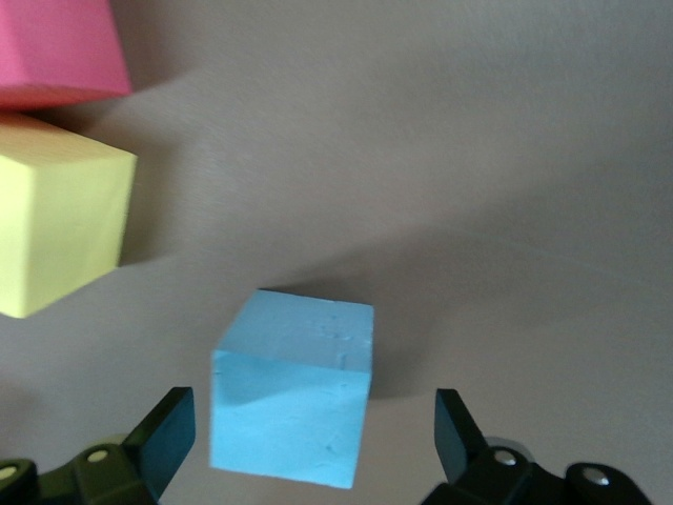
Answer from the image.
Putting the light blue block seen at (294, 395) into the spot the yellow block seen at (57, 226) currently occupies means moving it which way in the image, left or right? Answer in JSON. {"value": "left"}
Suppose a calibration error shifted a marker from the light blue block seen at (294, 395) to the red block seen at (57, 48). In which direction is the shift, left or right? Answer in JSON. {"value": "left"}
